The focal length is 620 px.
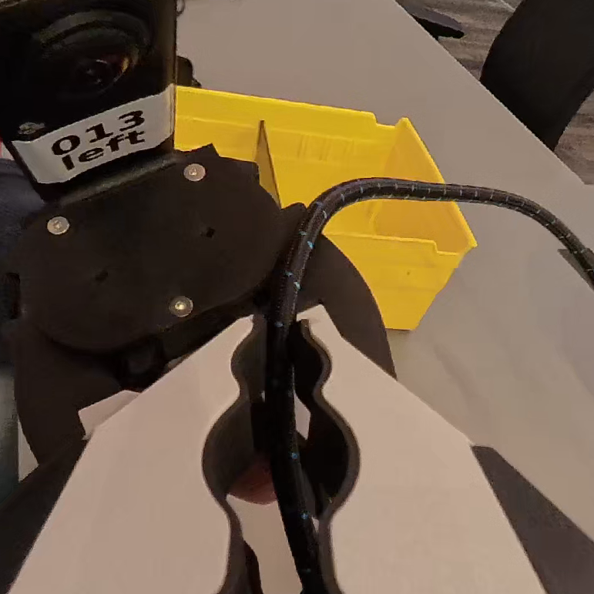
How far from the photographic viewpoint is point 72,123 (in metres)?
0.143

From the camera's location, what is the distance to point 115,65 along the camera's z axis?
0.128m

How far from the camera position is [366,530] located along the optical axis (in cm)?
7.7

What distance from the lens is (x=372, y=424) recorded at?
0.097 metres

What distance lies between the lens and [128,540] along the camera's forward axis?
0.073 meters

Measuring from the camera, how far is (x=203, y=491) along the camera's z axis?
0.082 m

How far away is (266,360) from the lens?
134 millimetres

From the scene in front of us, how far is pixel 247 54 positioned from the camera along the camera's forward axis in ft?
3.296

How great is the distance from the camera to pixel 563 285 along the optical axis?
26.81 inches
